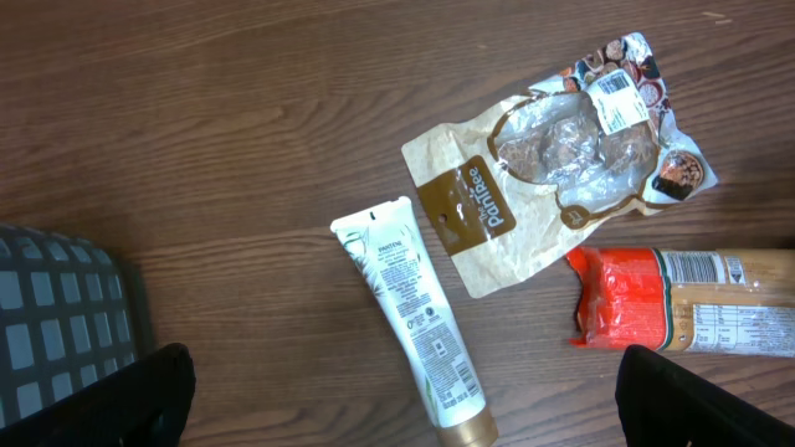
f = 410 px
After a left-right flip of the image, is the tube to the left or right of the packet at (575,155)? right
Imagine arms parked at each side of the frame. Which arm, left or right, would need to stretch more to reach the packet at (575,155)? left
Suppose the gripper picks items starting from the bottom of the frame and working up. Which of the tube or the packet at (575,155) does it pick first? the tube
